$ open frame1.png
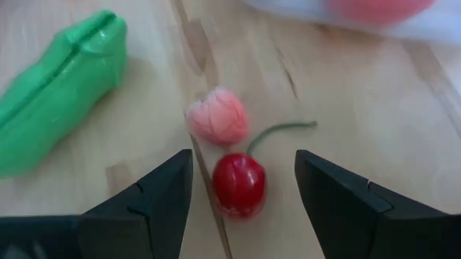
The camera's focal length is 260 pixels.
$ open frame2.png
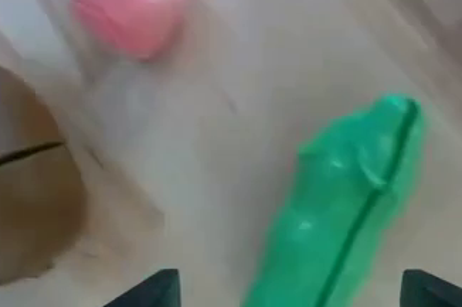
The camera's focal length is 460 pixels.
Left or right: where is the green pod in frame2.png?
right
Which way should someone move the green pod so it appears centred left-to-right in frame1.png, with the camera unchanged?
right
